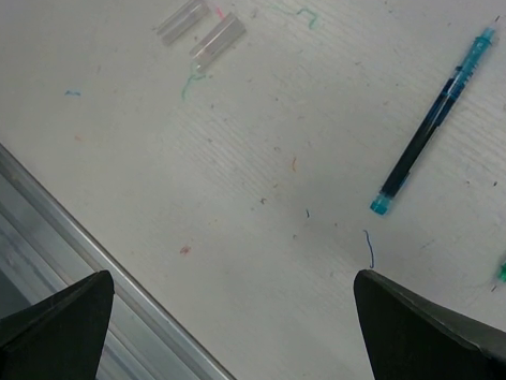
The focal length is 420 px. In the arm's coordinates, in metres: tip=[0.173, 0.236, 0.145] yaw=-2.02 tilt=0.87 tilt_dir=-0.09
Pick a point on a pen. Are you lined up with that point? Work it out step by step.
Pen: at (454, 88)
Spot straight below the gripper: (316, 218)
Offset right in the picture ~ 0.077 m
Offset up in the picture ~ 0.076 m
Picture right, in the arm's axes = (cos(yaw), sin(yaw)) = (cos(-2.02), sin(-2.02)) = (-0.434, -0.901)
Picture up, in the arm's axes = (-sin(yaw), cos(yaw)) = (0.901, -0.434)
Move = offset right * picture right + offset up * picture up = 0.077 * (-0.434, -0.901) + 0.076 * (0.901, -0.434) = (0.035, -0.102) m
New position = tip + move = (0.173, 0.236) + (0.035, -0.102) = (0.208, 0.134) m
Distance to move = sqrt(0.035**2 + (-0.102)**2) = 0.108 m
Lined up (within 0.02 m)? 0.108 >= 0.02, so no
